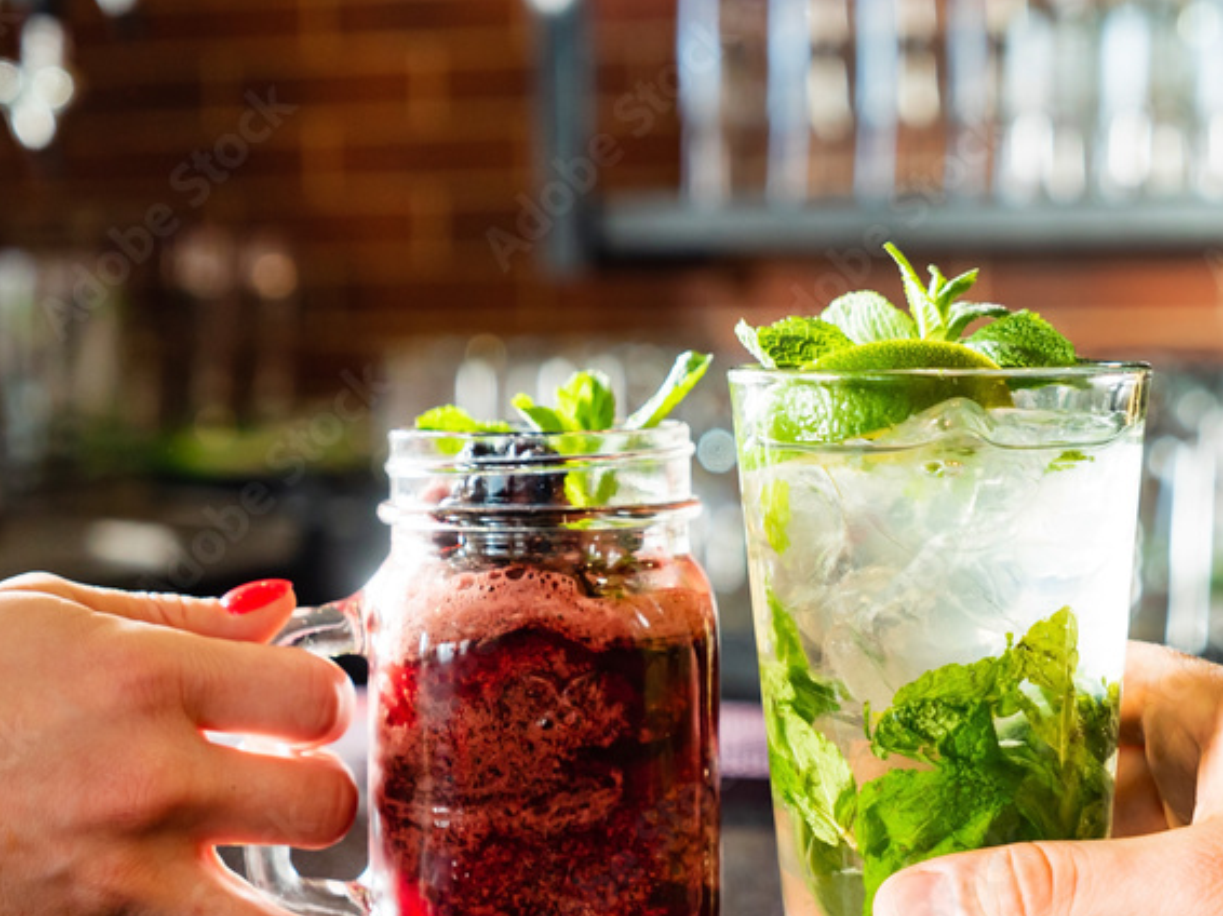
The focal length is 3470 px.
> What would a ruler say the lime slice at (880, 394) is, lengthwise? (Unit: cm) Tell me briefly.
4.9 cm.
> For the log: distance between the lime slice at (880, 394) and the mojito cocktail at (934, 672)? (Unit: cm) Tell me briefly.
~5.9 cm
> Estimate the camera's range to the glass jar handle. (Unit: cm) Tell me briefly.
Maybe 80.7 cm.
